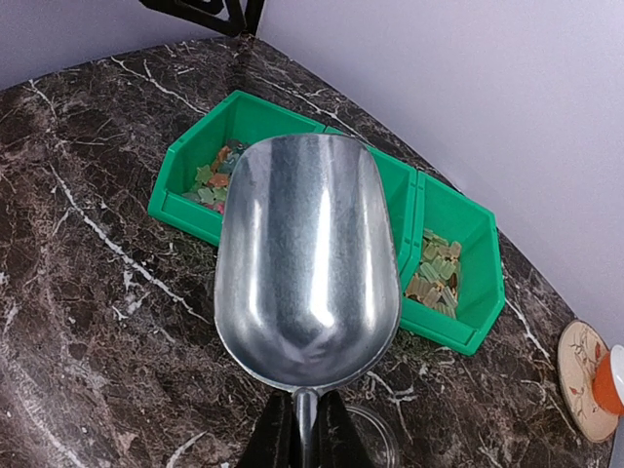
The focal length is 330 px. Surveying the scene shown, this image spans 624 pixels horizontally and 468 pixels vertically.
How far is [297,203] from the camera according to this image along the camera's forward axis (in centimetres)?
10.9

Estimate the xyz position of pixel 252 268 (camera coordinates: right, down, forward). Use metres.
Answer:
(-0.016, 0.011, 0.103)

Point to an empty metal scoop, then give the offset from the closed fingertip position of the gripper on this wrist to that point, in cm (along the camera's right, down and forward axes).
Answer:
[307, 273], offset (0.1, -4.0, 0.9)

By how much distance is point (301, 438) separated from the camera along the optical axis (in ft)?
0.243

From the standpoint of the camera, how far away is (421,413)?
281mm

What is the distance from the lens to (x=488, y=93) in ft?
1.486

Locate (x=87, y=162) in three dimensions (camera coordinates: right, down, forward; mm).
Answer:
(-263, -88, 343)

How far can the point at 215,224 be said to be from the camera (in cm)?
29.9

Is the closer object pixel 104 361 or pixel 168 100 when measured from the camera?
pixel 104 361

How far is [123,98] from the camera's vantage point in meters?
0.431

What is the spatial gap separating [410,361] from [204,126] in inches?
12.61

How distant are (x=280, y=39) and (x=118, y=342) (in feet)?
2.390

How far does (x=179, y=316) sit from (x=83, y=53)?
1.901 ft

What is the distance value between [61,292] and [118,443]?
14.4 cm

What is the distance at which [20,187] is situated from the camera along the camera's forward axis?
0.291 m

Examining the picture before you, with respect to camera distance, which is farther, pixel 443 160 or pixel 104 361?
pixel 443 160

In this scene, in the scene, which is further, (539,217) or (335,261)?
(539,217)

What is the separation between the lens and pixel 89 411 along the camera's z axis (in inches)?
7.88
